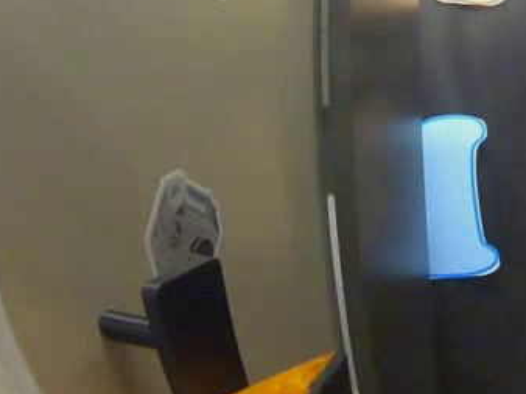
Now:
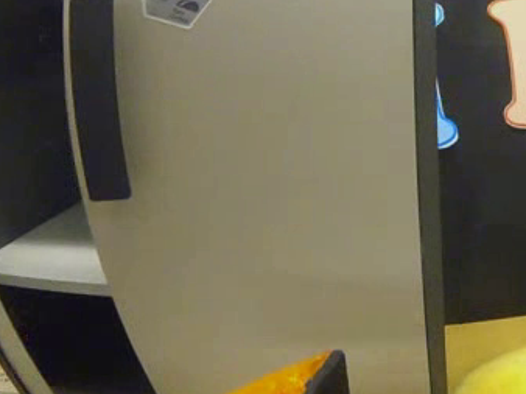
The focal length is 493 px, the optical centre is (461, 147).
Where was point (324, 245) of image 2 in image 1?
out of view
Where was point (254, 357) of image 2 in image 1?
out of view
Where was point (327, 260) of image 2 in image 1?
out of view
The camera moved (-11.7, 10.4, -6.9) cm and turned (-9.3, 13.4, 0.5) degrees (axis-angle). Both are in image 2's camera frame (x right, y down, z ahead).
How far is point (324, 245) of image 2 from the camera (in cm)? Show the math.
Same point in image 1: out of view, so can't triangulate
Depth ~ 35.0 cm
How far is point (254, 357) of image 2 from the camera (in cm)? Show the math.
Same point in image 1: out of view, so can't triangulate
Depth ~ 34.6 cm
